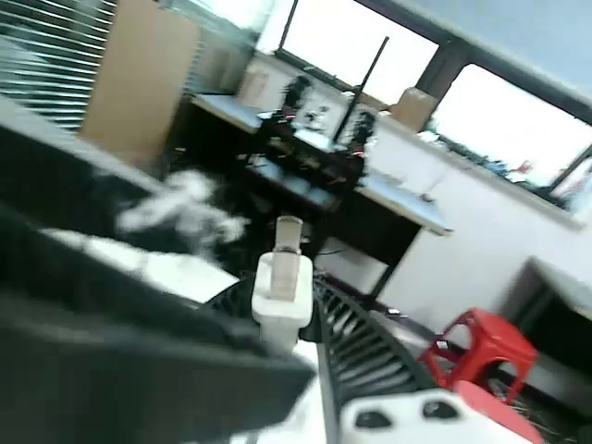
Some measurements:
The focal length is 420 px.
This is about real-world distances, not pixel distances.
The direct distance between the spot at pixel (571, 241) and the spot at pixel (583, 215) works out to 0.12 m.
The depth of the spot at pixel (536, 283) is 1.79 m.
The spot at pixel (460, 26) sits 1.64 m from the camera.
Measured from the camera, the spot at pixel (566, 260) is 1.74 m away.
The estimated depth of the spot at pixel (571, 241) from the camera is 1.72 m.
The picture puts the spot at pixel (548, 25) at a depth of 1.58 m.
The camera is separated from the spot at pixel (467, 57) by 1.70 m.
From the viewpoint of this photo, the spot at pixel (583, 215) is 1.69 m away.
